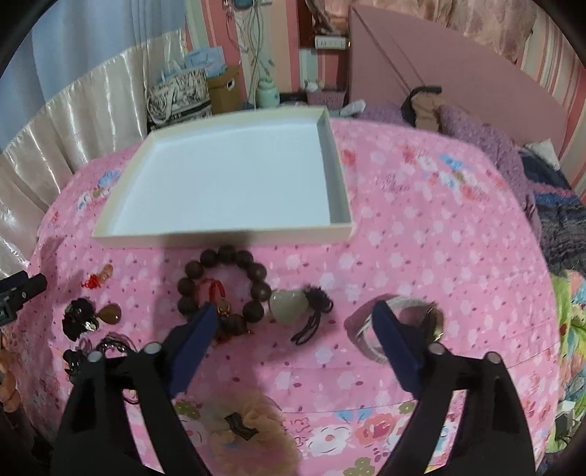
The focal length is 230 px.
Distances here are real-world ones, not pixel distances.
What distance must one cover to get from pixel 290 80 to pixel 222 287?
115.2 centimetres

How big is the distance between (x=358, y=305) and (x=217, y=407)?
15.9 centimetres

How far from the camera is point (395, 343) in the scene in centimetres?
7.8

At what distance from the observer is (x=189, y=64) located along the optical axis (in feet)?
2.492

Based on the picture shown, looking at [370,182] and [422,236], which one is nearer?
[422,236]

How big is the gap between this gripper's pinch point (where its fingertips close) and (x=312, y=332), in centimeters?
7.3

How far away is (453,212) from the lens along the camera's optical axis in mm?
234

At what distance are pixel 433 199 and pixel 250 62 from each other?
111.2 cm

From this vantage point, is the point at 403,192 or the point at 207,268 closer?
the point at 207,268

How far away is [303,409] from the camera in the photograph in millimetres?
150

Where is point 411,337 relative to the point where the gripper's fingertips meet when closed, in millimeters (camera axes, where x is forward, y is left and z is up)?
(-55, -45, -2)

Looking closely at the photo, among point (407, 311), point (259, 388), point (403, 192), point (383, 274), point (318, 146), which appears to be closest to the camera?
point (259, 388)

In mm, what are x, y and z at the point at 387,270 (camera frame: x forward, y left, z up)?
(211, -94, -29)

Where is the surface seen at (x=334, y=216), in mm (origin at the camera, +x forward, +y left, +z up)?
(247, -46, 26)

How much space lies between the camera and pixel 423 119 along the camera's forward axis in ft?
2.526

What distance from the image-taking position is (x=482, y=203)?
0.247 metres

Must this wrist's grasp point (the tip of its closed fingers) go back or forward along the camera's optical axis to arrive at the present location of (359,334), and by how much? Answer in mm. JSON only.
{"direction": "forward", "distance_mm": 40}

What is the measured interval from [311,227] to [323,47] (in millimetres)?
1054

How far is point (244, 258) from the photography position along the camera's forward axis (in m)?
0.214

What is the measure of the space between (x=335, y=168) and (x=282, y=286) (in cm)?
15.7

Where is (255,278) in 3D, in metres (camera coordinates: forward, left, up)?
(0.205, 0.035, -0.035)

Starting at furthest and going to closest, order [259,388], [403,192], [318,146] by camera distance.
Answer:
[318,146] → [403,192] → [259,388]

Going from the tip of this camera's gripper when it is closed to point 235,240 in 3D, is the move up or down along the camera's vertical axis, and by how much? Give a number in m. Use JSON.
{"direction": "up", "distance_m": 0.037}

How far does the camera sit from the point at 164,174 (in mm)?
310

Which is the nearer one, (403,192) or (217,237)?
(217,237)

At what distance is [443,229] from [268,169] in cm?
23.8

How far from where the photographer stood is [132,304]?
7.98 inches
